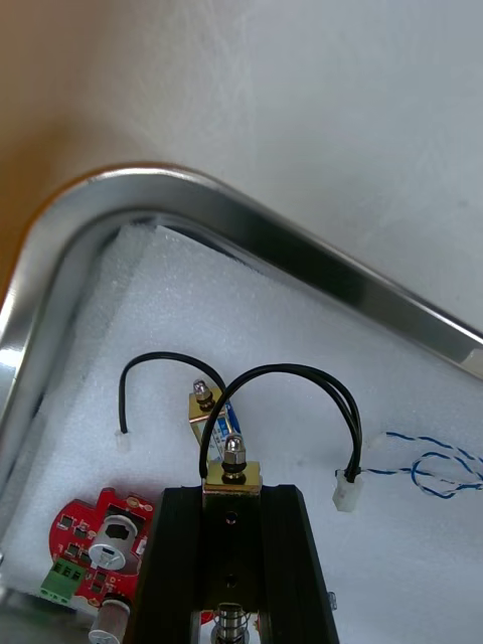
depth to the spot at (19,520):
18.7 centimeters
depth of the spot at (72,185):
9.5 centimeters
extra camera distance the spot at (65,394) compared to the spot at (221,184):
5.9 centimeters
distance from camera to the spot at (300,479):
17.2 centimeters
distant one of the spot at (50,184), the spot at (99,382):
The spot at (99,382)
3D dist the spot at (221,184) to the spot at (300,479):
13.4 centimeters
